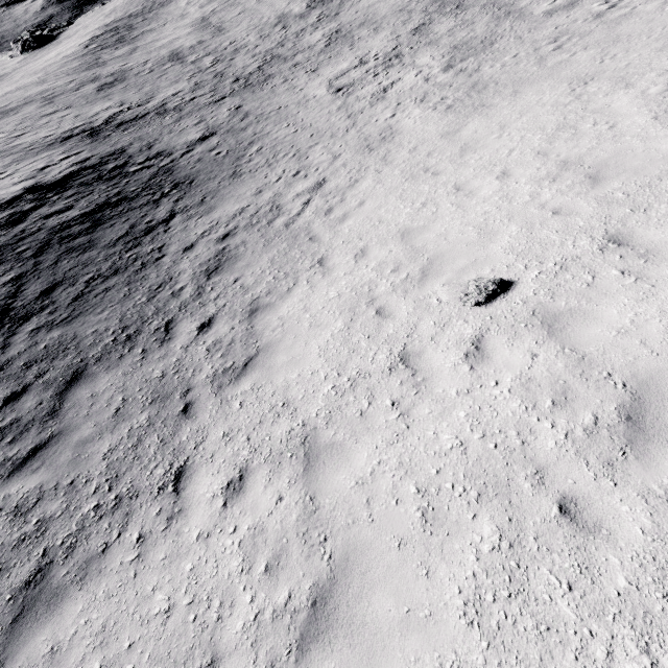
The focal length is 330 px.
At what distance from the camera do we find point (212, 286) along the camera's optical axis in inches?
355

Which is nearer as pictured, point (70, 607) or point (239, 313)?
point (70, 607)

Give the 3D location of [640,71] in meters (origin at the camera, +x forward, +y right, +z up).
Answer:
(9.41, 8.63, 7.40)

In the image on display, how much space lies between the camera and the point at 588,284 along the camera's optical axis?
17.5ft

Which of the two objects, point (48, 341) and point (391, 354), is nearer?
point (391, 354)

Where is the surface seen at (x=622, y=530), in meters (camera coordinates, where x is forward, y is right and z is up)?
(3.25, 2.81, -1.92)

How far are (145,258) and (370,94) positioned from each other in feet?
47.6

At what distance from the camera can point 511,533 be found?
353cm

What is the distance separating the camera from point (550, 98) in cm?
1043

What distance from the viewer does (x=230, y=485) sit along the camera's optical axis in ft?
16.3

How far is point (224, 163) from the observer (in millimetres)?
15406

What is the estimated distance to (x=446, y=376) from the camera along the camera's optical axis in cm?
514

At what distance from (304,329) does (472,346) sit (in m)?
3.30

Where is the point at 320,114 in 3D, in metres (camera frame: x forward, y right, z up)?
(17.20, -0.67, 11.32)

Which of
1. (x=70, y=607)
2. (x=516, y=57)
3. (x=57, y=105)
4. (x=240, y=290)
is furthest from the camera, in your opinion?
(x=57, y=105)

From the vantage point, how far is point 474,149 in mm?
10062

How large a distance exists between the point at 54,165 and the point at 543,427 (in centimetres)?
2419

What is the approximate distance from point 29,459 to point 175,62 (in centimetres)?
4041

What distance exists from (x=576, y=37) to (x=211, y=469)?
19759 mm

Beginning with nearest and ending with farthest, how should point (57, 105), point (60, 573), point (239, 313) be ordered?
point (60, 573) → point (239, 313) → point (57, 105)

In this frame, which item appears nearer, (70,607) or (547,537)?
(547,537)

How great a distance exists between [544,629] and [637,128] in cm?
1013

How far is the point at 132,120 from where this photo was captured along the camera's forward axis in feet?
72.6
